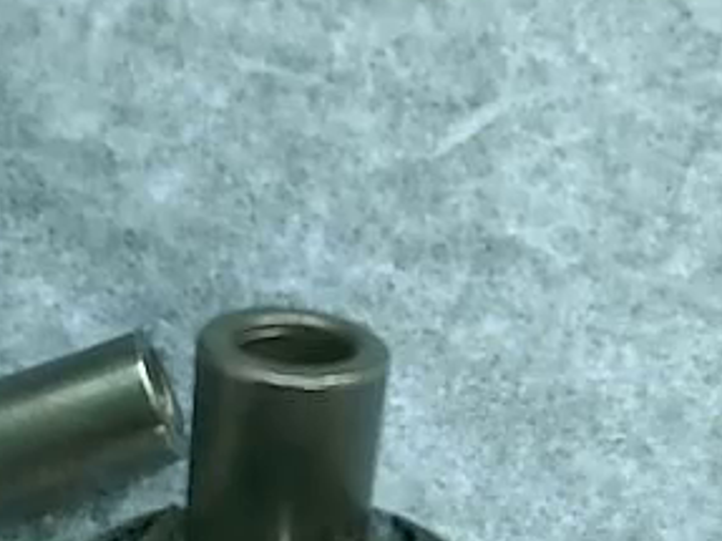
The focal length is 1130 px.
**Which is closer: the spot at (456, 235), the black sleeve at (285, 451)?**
the black sleeve at (285, 451)

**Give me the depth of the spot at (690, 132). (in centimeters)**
around 15.9 centimeters

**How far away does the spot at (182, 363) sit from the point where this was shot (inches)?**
around 6.0 inches

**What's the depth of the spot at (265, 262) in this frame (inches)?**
around 6.1 inches

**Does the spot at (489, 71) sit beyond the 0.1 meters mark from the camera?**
yep

